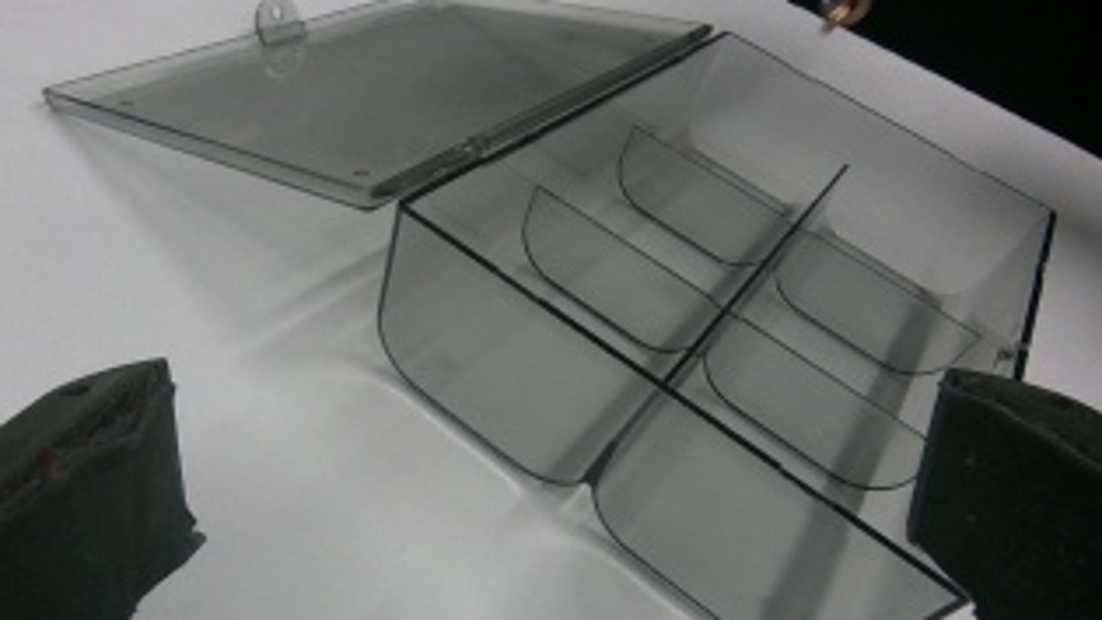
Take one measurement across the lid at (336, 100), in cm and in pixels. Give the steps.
True size ≈ 15.1 cm
Opposite edges: (72, 113), (614, 88)
Size in the image = √((614 − 72)² + (113 − 88)²) = 543 px
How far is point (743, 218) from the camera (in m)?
0.268
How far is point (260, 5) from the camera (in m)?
0.287
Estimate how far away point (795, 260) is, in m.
0.258
